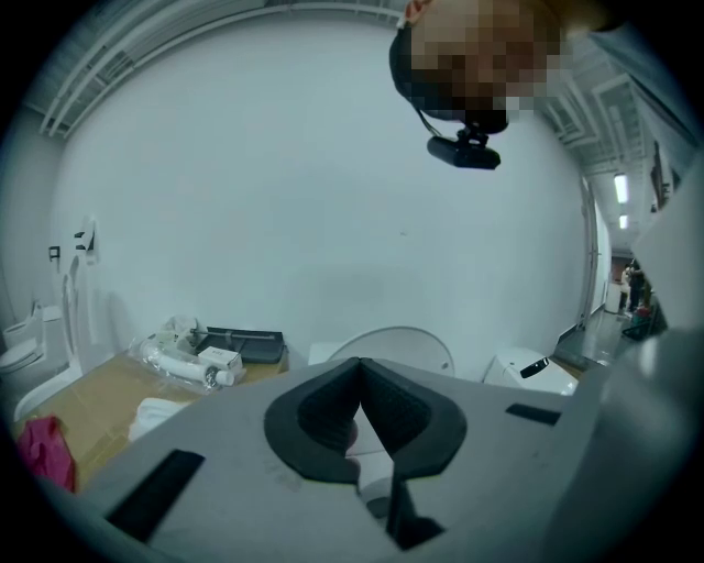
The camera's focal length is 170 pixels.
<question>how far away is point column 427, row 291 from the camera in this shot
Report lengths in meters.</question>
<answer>Roughly 0.527 m.</answer>
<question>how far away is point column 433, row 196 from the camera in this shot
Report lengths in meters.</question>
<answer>Roughly 0.467 m.</answer>
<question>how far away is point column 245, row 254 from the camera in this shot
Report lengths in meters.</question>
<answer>Roughly 0.439 m.</answer>
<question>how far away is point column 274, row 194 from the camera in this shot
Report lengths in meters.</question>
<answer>Roughly 0.425 m.</answer>
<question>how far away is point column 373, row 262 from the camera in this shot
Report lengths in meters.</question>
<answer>Roughly 0.496 m.</answer>
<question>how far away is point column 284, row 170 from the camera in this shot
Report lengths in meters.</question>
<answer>Roughly 0.414 m.</answer>
